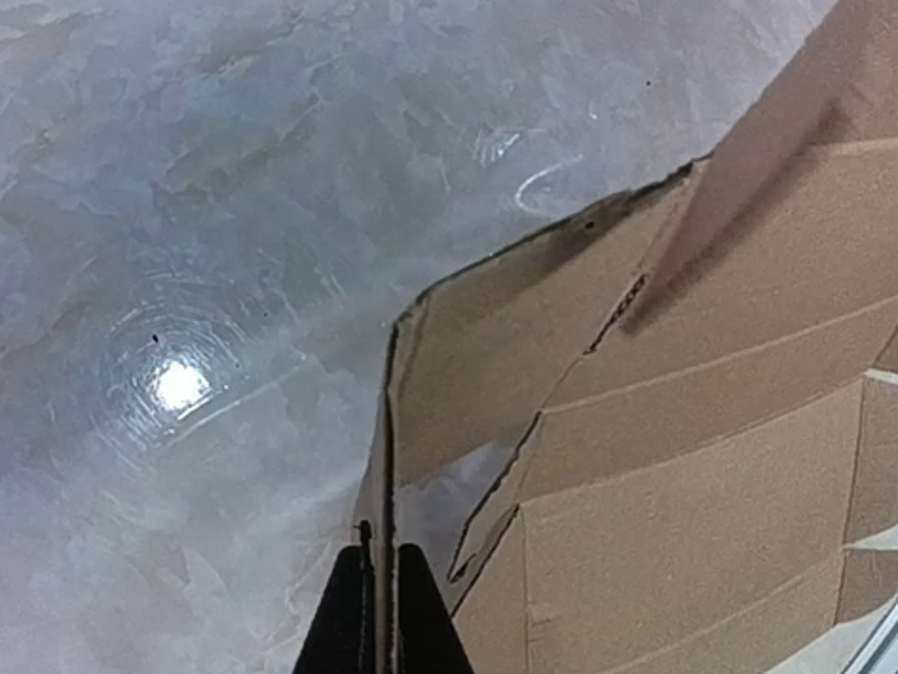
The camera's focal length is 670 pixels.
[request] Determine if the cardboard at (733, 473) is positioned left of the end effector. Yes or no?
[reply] No.
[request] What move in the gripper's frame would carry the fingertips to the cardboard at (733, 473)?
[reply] Right 5.9 in, then down 4.2 in, then forward 4.3 in.
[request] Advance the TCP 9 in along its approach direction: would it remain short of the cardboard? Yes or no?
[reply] No.
